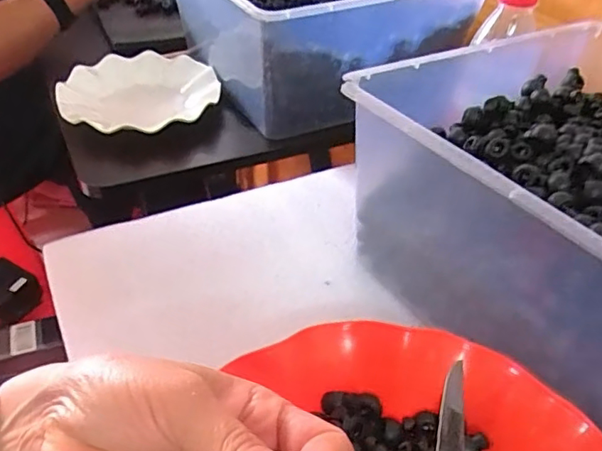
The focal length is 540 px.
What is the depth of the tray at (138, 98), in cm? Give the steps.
Edge pixels: (55, 95), (221, 91)
Real size ≈ 19.6 cm
Size in pixels = √((221 - 55)² + (95 - 91)²) = 166 px
Distance = focal length · real size / size in pixels = 540 · 19.6 / 166 = 63.8 cm
